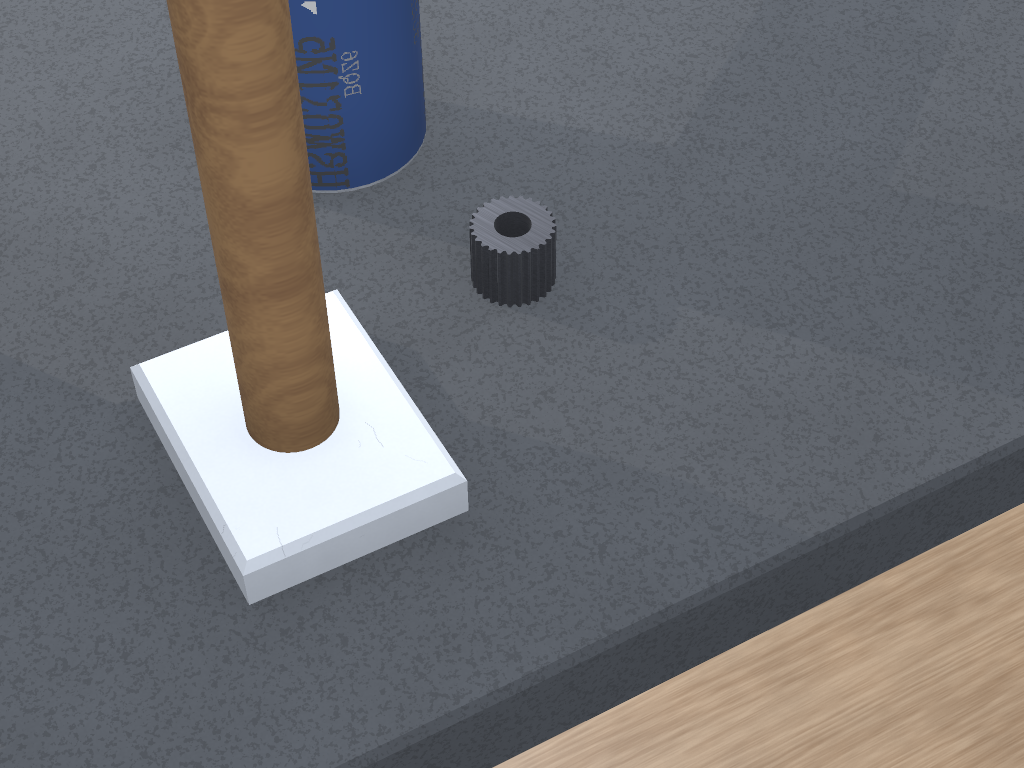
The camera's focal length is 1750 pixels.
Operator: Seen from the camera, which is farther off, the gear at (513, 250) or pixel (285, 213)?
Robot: The gear at (513, 250).
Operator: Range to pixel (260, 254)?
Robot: 35.7 cm.
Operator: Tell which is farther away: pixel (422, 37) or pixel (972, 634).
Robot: Pixel (972, 634).
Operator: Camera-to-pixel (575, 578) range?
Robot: 39.8 cm.
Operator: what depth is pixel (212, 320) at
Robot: 45.4 cm.
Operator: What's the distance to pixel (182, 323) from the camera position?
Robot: 45.3 cm.
